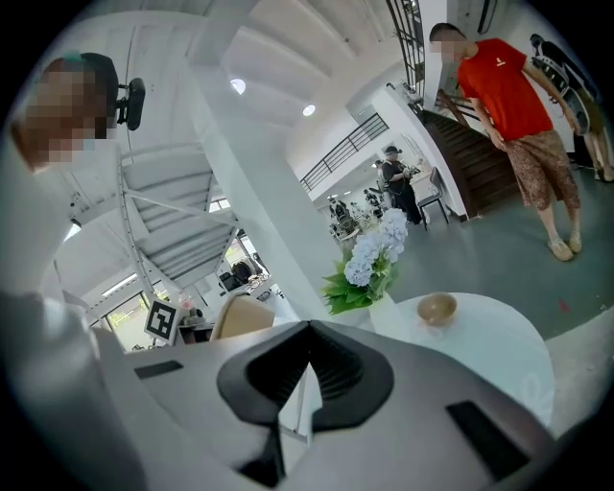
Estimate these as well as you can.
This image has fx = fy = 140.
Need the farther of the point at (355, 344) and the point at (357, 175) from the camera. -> The point at (357, 175) is further away.
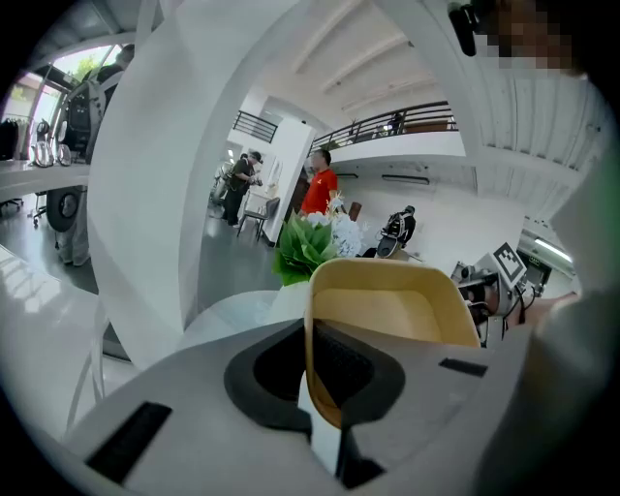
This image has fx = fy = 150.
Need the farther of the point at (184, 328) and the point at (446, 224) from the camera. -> The point at (446, 224) is further away.
